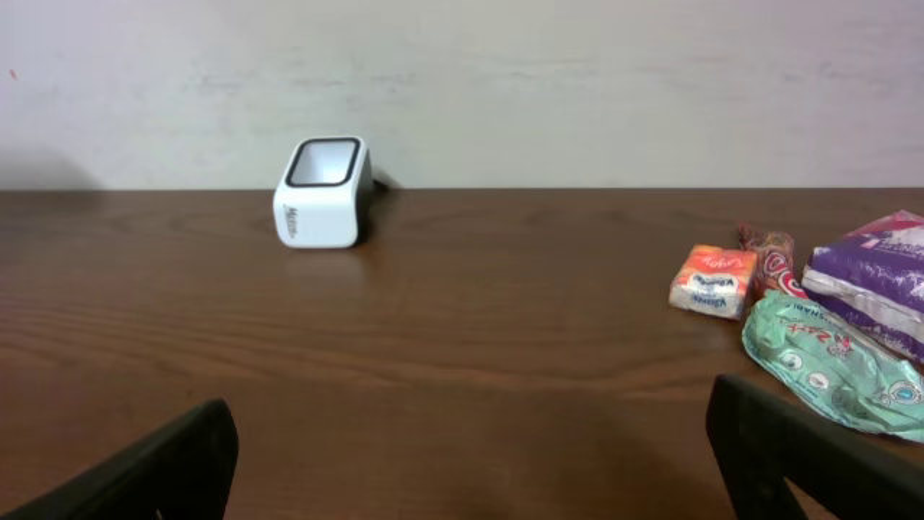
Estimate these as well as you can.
[INFO] left or right from the jaws to the white barcode scanner: Left.
[INFO] fingertip advance needed to reach the white barcode scanner: 15.2 inches.
[INFO] the purple pack left-right offset relative to the gripper: Right: 11.4 inches.
[INFO] the green pouch distance (gripper tips): 11.7 inches.
[INFO] remaining gripper advance to the purple pack: 9.0 inches.
